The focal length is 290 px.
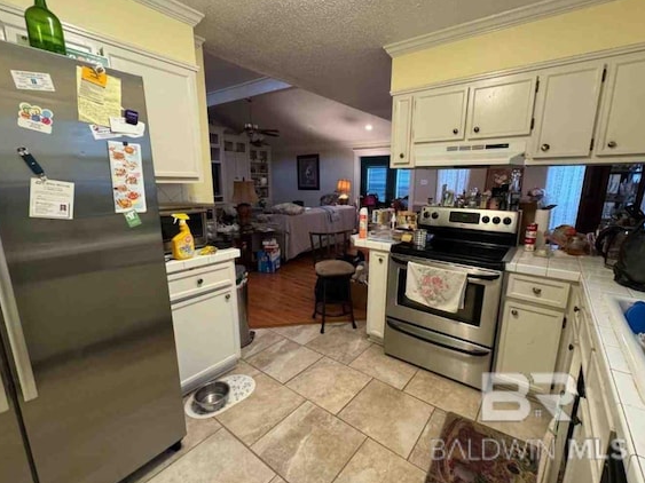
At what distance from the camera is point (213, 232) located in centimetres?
372

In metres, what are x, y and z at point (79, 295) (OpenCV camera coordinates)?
(-0.90, 0.20, 1.14)

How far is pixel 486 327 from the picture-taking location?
6.10ft

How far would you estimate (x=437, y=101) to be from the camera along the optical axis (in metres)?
2.21

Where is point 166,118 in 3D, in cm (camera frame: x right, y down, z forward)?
(-95, -76, 186)

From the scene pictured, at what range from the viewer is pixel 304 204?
8.47 m

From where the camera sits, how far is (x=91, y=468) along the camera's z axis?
125 centimetres

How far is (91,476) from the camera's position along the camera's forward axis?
126 centimetres

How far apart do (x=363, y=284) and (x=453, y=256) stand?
1.37 metres

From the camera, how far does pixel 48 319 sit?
1.08 meters

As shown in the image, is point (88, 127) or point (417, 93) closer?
point (88, 127)

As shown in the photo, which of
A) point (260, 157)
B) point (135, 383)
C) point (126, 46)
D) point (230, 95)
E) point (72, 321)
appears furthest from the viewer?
point (260, 157)

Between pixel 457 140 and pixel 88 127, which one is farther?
pixel 457 140

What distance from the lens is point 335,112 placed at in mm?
6063

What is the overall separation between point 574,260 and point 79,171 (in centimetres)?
258

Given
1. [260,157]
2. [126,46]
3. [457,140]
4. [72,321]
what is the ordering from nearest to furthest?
[72,321]
[126,46]
[457,140]
[260,157]

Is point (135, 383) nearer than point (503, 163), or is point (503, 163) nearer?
point (135, 383)

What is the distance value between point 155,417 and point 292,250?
3.88m

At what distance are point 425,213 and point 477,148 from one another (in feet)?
1.97

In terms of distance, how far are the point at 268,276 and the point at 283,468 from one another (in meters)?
3.21

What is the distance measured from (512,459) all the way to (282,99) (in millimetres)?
6331

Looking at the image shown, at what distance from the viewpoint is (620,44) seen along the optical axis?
1578 mm

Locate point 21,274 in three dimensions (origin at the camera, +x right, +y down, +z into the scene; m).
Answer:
(-0.99, 0.11, 1.02)
